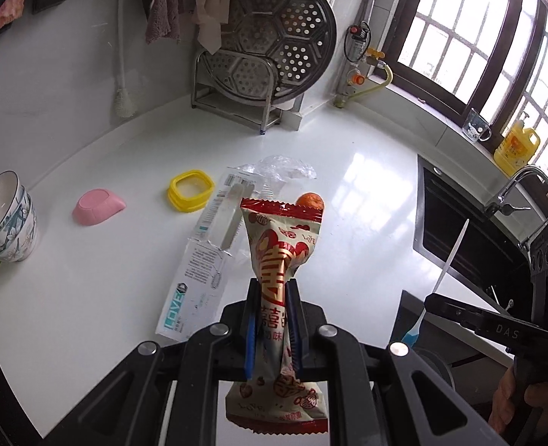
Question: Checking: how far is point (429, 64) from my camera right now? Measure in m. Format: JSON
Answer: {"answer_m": 0.629}

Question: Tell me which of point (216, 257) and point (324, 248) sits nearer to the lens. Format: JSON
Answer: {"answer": "point (216, 257)"}

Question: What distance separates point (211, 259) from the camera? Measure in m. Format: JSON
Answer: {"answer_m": 0.229}

